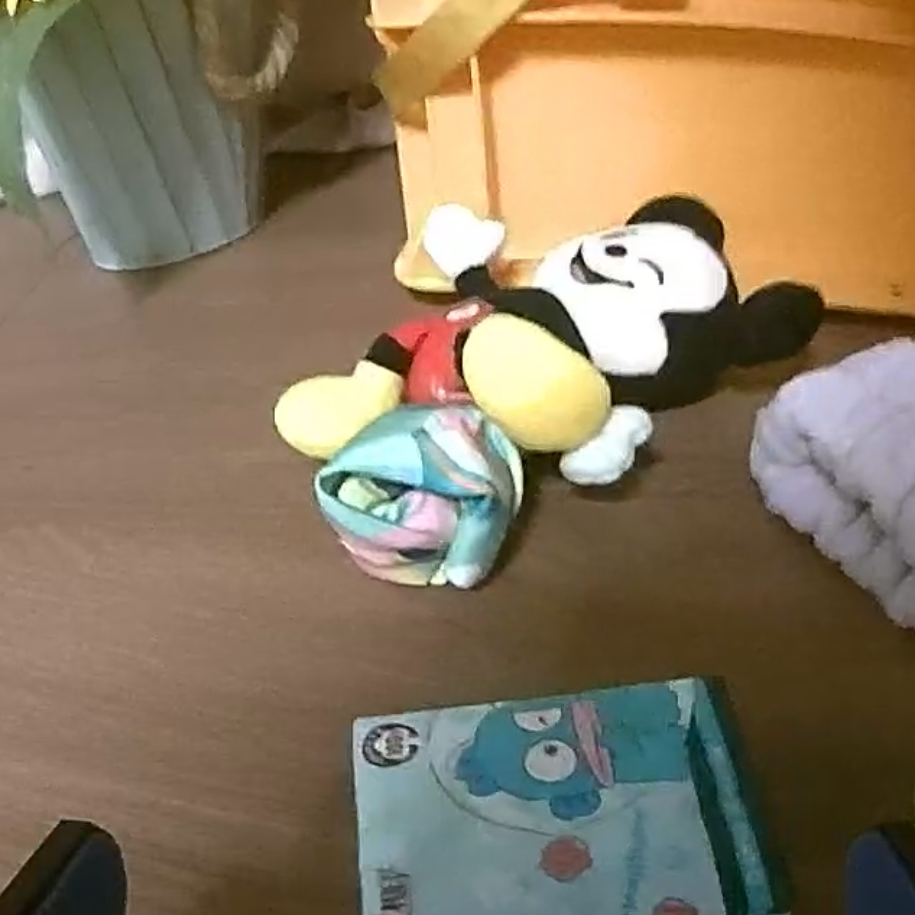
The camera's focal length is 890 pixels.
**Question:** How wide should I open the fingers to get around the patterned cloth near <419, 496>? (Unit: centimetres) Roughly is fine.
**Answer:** Somewhere near 5 cm.

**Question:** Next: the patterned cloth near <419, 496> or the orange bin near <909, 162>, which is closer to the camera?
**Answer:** Should be the patterned cloth.

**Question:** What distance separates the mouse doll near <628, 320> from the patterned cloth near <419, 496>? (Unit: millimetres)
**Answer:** They're about 85 mm apart.

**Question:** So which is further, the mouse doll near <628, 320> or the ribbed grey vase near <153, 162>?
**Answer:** Farther: the ribbed grey vase

